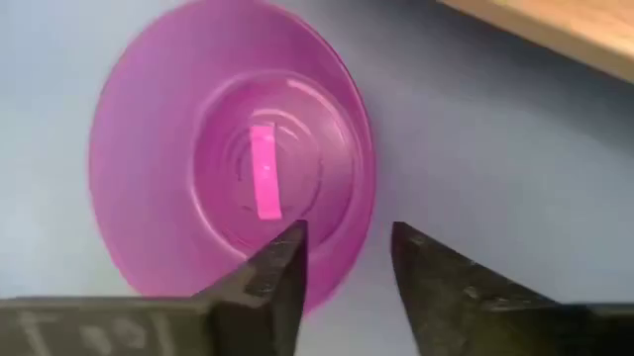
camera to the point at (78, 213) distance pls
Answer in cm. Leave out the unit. 20.5
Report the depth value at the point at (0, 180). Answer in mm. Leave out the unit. 238
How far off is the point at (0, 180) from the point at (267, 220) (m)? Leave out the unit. 0.241
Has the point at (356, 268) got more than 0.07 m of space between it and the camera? yep
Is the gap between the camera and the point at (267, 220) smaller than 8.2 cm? nope
